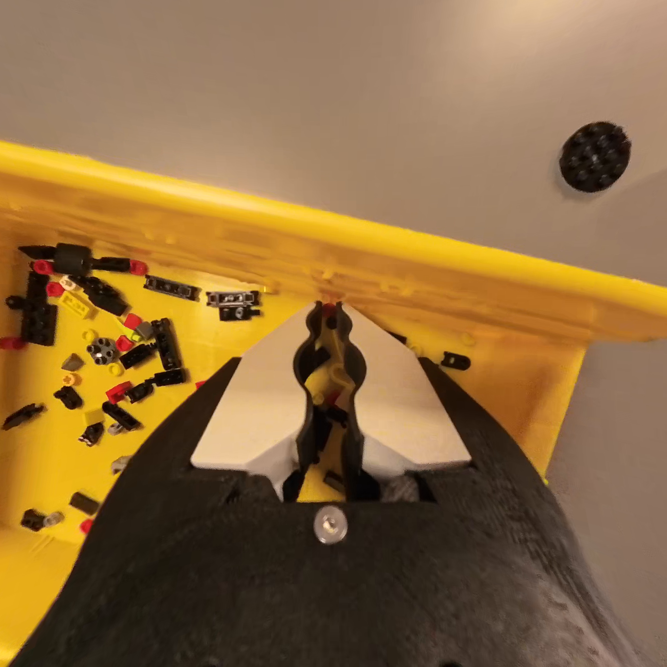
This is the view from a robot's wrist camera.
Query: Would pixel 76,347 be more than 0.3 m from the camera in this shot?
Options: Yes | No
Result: No
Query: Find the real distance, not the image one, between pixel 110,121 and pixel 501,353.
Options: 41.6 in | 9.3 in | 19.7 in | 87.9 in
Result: 9.3 in
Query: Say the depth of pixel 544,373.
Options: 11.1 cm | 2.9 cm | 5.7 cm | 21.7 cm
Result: 11.1 cm
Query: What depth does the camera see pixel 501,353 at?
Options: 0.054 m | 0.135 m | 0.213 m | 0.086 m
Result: 0.135 m
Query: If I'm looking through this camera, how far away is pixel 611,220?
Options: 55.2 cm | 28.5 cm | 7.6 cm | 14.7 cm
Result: 14.7 cm
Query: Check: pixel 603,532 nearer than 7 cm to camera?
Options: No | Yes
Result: No
